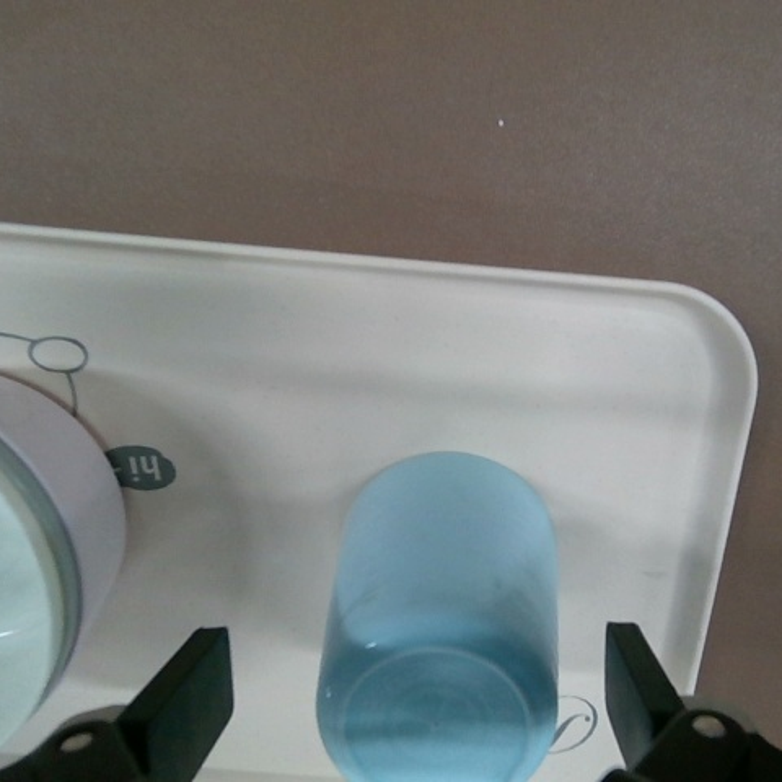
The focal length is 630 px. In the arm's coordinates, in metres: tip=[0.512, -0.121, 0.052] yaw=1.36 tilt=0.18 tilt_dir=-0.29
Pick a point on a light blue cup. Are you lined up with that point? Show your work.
Light blue cup: pixel (440, 655)
Going straight down, the gripper lands at: (421, 636)
Offset right in the image ~ 0.006 m
Offset up in the image ~ 0.018 m, after correcting for the viewing angle (in raw pixels, the point is below the landing spot)
Image right, in the arm's axes = (cos(yaw), sin(yaw)) = (cos(1.36), sin(1.36)) = (0.209, 0.978)
Image up, in the arm's axes = (-sin(yaw), cos(yaw)) = (-0.978, 0.209)
Move = offset right * image right + offset up * image up = 0.006 * (0.209, 0.978) + 0.018 * (-0.978, 0.209) = (-0.016, 0.010) m
Goal = tip + move = (0.512, -0.121) + (-0.016, 0.010) = (0.496, -0.111) m
Distance to move = sqrt((-0.016)**2 + 0.010**2) = 0.019 m
Lined up (within 0.02 m)? 0.019 < 0.02, so yes
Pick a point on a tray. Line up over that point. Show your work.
Tray: pixel (248, 382)
Going straight down, the gripper lands at: (421, 636)
Offset right in the image ~ -0.059 m
Offset up in the image ~ 0.056 m
Image right, in the arm's axes = (cos(yaw), sin(yaw)) = (cos(1.36), sin(1.36)) = (0.209, 0.978)
Image up, in the arm's axes = (-sin(yaw), cos(yaw)) = (-0.978, 0.209)
Move = offset right * image right + offset up * image up = -0.059 * (0.209, 0.978) + 0.056 * (-0.978, 0.209) = (-0.067, -0.046) m
Goal = tip + move = (0.512, -0.121) + (-0.067, -0.046) = (0.445, -0.167) m
Distance to move = sqrt((-0.067)**2 + (-0.046)**2) = 0.081 m
Lined up to begin with (within 0.02 m)? 0.081 >= 0.02, so no
